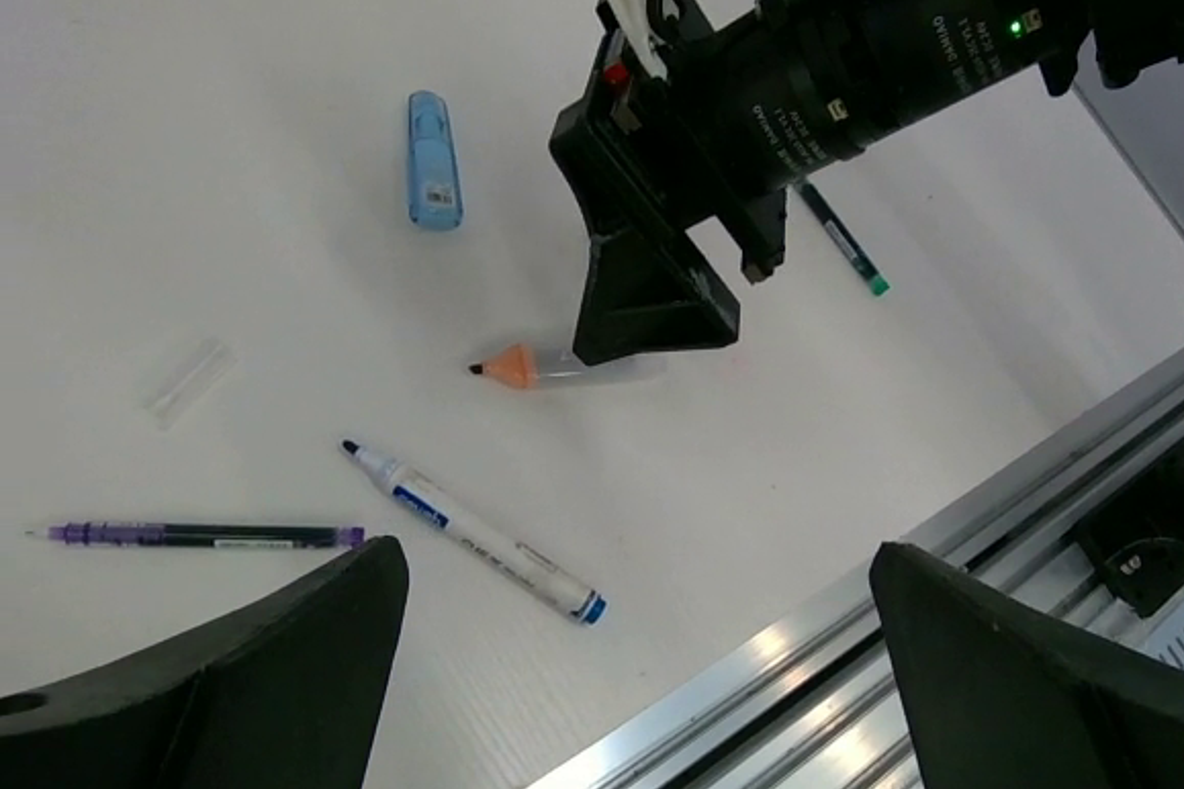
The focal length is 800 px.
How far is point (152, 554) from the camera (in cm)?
31.8
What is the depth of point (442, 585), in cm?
35.4
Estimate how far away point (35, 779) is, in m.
0.060
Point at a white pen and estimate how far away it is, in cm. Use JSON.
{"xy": [393, 475], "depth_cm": 35.4}
